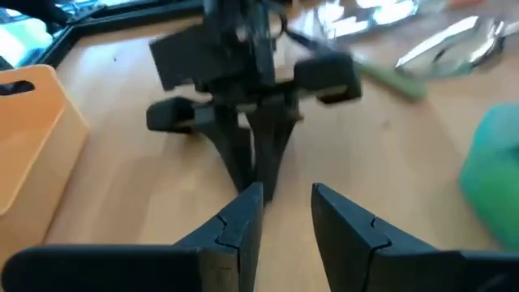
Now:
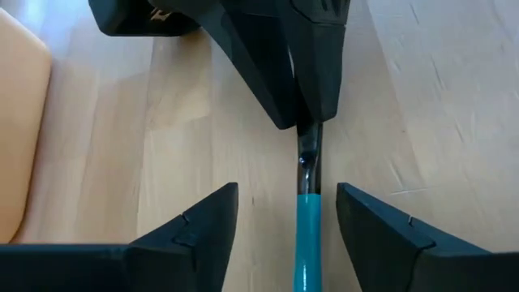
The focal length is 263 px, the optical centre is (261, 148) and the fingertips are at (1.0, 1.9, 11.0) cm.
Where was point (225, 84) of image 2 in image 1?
[207, 171]
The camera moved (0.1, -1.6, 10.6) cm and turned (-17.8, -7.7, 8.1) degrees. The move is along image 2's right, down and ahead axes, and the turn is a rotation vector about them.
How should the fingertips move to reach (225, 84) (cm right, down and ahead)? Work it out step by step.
In image 1: (207, 171)
Lens distortion: small
Corrected for the turn = (207, 171) rotated by (17.8, 7.7, -8.1) degrees = (241, 94)
Shift in x = 241 - 225 = 16 px
Pixels from centre = 241 - 261 = -20 px
Depth = (focal length × move right - pixels from centre × move ahead) / shift = (263 × 0.1 - (-20) × 10.6) / 16 = (26.3 - (-212)) / 16 = 238.3 / 16 = 14.9 cm
Right of the camera = (x - centre x) × depth / focal length = (225 - 261) × 14.9 / 263 = -2.0 cm
Down from the camera = (y - centre y) × depth / focal length = (84 - 148) × 14.9 / 263 = -3.6 cm
Offset = (right, down, depth) - fingertips = (-2.0, -3.6, 14.9) - (1.0, 1.9, 11.0) = (-3.0, -5.5, 3.9) cm
Between the fingers? no
